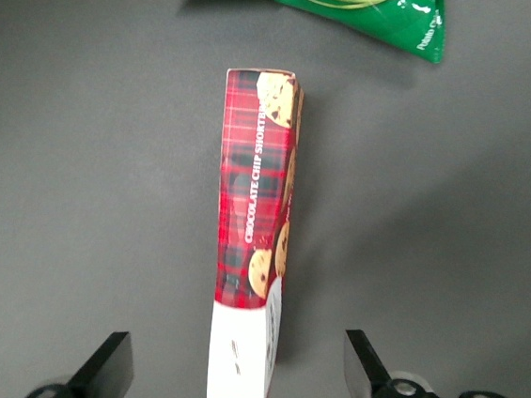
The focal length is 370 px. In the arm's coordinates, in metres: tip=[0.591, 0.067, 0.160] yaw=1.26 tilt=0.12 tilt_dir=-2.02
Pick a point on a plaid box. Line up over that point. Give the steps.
Plaid box: at (264, 98)
Going straight down, the gripper lands at: (253, 284)
Error right in the picture ≈ 0.008 m
Error up in the picture ≈ 0.111 m
Picture right, in the arm's axes = (cos(yaw), sin(yaw)) = (cos(1.26), sin(1.26)) = (0.306, 0.952)
Picture up, in the arm's axes = (-sin(yaw), cos(yaw)) = (-0.952, 0.306)
Move = error right × picture right + error up × picture up = 0.008 × (0.306, 0.952) + 0.111 × (-0.952, 0.306) = (-0.103, 0.042) m
Goal = tip + move = (0.591, 0.067) + (-0.103, 0.042) = (0.488, 0.109) m
Distance to move = √((-0.103)² + 0.042²) = 0.111 m
Lined up before the move (within 0.02 m)? 0.111 ≥ 0.02, so no
